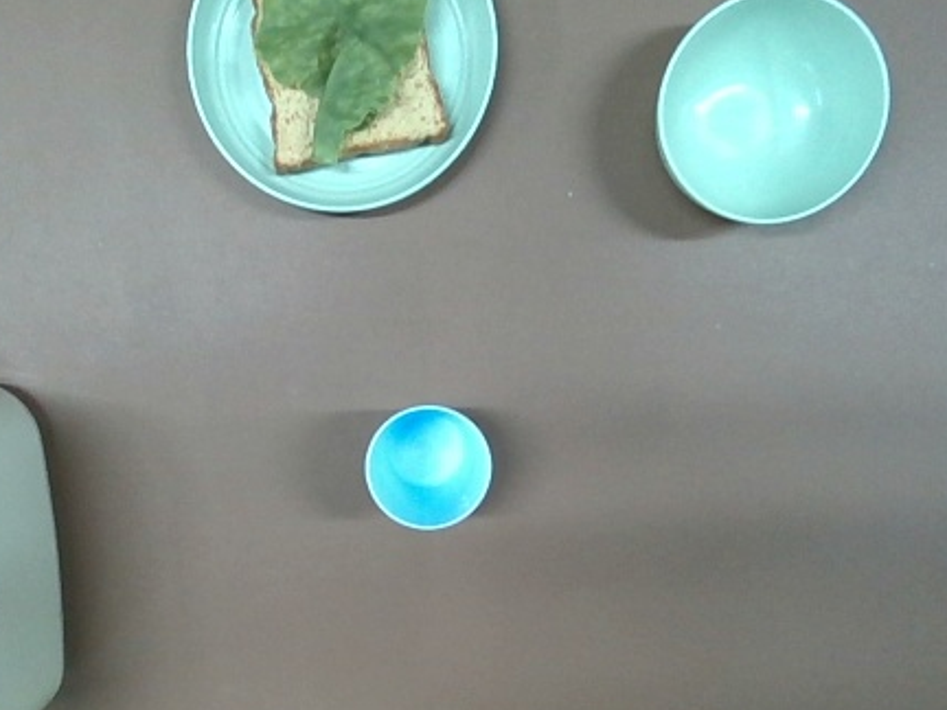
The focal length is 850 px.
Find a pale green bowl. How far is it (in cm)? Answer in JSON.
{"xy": [774, 88], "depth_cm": 54.0}
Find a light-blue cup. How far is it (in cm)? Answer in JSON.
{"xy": [428, 467], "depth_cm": 60.3}
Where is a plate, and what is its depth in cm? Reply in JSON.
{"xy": [233, 106], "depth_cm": 56.0}
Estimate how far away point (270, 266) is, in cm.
58.9
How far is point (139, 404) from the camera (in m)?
0.610
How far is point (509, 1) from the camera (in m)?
0.553
